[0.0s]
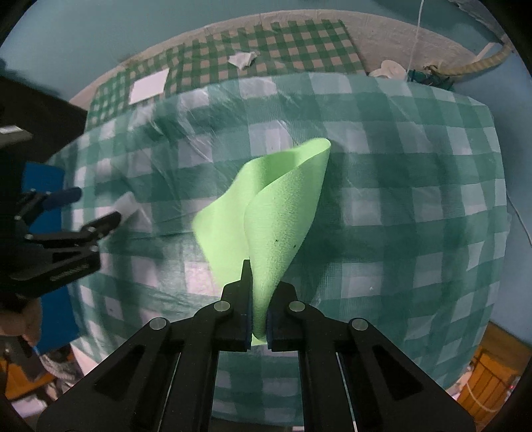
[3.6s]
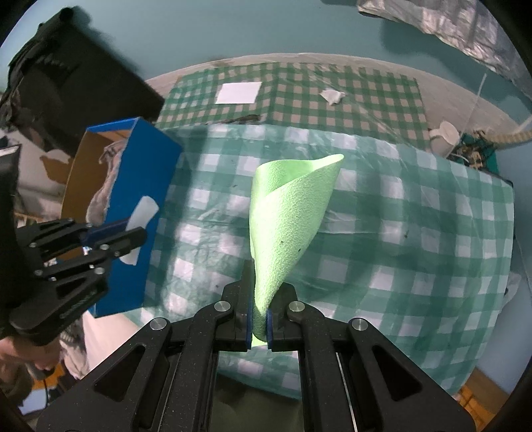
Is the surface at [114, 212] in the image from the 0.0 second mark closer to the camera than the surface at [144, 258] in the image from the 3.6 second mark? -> yes
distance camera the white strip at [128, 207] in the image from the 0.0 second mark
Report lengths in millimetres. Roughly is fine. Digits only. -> 188
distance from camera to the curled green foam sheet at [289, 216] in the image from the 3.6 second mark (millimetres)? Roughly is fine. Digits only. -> 93
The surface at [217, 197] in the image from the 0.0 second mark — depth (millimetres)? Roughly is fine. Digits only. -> 169
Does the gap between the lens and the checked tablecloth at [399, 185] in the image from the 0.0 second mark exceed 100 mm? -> yes
